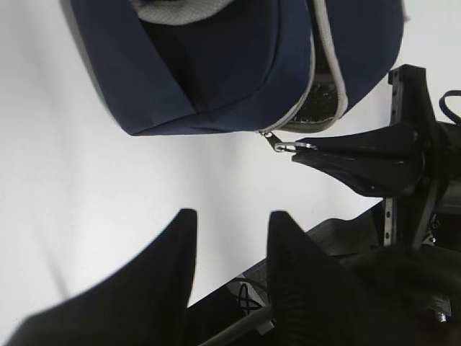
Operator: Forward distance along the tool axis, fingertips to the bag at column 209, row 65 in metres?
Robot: Around 0.108 metres.
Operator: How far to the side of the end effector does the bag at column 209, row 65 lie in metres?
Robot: Left by 0.015 metres.
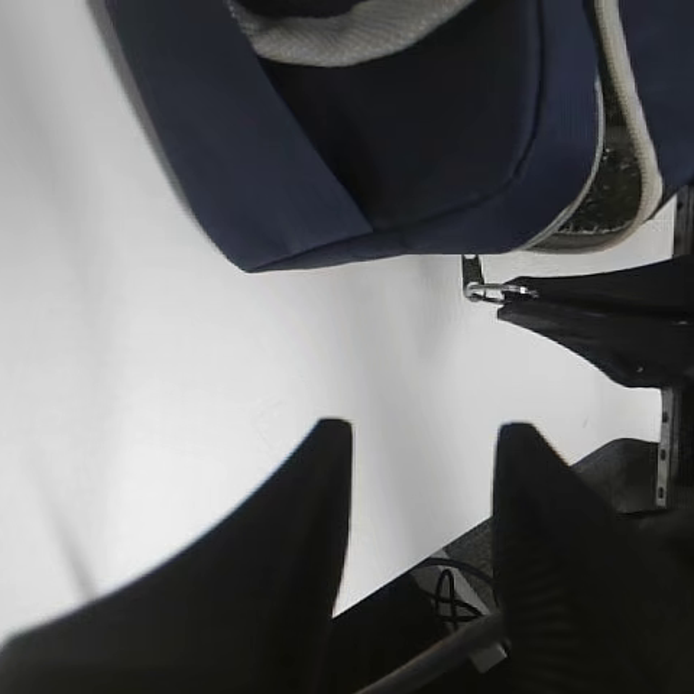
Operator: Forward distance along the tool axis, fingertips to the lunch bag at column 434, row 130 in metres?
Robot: Around 0.099 metres.
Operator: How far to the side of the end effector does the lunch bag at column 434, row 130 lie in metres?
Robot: Right by 0.001 metres.
